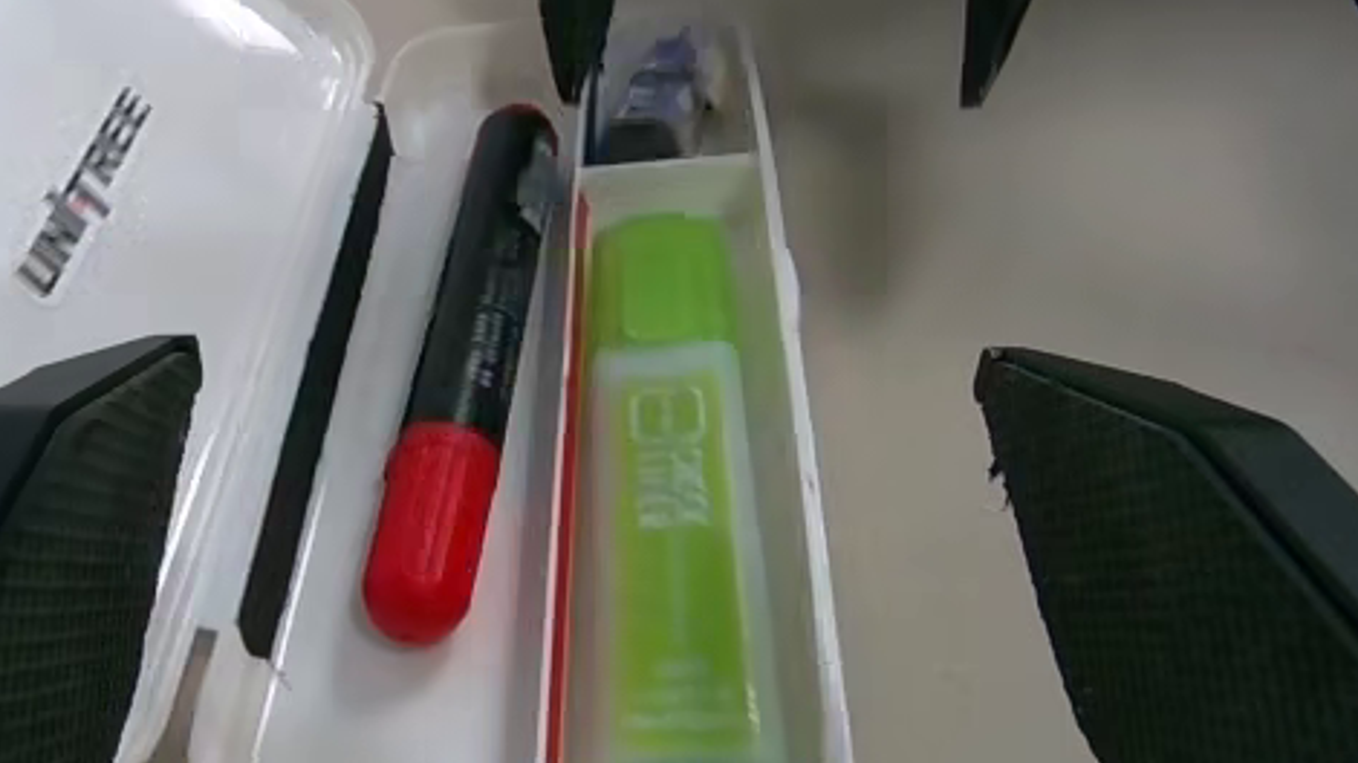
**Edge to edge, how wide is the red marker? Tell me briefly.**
Close to 1.8cm.

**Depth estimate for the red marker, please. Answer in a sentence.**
I'd estimate 19.5cm.

